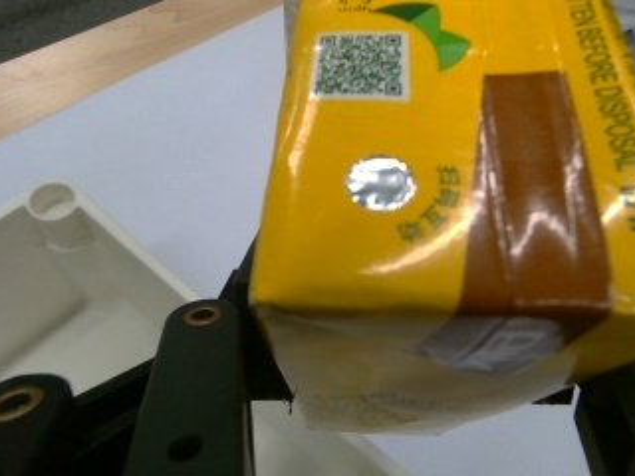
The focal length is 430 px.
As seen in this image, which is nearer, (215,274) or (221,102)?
(215,274)

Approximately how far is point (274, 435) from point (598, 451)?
0.609 ft

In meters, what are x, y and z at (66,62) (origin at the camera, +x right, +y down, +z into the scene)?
(-0.187, -0.132, 0.336)

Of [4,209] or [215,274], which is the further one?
[215,274]

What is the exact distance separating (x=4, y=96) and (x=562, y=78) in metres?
0.365

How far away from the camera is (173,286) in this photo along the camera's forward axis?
6.48 inches

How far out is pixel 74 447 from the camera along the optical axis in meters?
0.065

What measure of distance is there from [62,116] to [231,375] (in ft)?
0.949

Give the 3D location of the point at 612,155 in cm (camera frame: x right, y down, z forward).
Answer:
(3.6, -1.0, 4.9)

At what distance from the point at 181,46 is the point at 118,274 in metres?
0.230

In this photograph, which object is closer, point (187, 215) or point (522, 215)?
point (522, 215)

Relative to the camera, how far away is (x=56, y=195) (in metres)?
0.183

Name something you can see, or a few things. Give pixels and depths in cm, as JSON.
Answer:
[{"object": "carton", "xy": [465, 199], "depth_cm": 4.9}]

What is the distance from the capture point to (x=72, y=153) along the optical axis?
0.913 feet

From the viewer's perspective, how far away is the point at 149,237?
0.262 metres

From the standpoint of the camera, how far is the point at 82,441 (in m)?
0.067

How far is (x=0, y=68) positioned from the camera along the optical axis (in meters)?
0.324

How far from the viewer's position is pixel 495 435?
0.796 ft
